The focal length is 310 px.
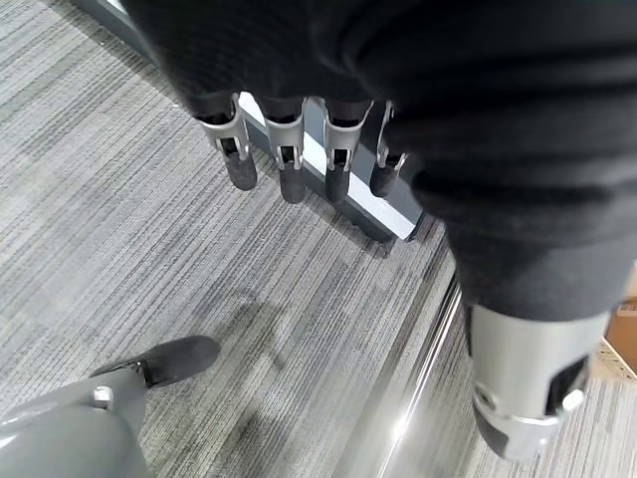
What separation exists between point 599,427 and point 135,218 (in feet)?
3.812

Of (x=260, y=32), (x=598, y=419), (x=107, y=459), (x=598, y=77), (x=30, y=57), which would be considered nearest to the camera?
(x=598, y=77)

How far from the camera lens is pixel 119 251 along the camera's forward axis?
0.483 m

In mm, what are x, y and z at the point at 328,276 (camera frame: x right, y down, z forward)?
(7, 36, 586)

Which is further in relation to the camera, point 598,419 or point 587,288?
point 598,419

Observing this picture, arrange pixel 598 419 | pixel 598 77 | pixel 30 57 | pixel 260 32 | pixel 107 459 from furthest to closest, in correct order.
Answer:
pixel 598 419 → pixel 30 57 → pixel 107 459 → pixel 260 32 → pixel 598 77

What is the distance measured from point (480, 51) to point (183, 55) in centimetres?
6.1

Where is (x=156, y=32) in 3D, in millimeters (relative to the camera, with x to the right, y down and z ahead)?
(-35, -47, 65)

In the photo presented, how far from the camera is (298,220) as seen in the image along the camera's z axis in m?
0.583

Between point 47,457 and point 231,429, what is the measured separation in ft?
1.218

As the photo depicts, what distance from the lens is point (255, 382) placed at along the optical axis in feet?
1.698

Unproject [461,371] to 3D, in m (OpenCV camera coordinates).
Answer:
(0.280, 0.236, 0.642)

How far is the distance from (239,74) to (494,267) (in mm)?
71

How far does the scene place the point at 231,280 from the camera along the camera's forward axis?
0.529 m

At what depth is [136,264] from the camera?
48.9 centimetres

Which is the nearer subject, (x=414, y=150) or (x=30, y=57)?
(x=414, y=150)

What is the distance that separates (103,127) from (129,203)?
12.9 centimetres

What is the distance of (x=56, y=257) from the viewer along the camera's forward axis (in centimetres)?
45.7

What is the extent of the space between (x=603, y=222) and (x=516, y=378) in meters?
0.041

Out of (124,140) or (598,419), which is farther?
(598,419)

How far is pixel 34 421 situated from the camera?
18.6 centimetres

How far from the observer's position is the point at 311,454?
0.530m

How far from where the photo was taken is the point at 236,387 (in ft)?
1.665
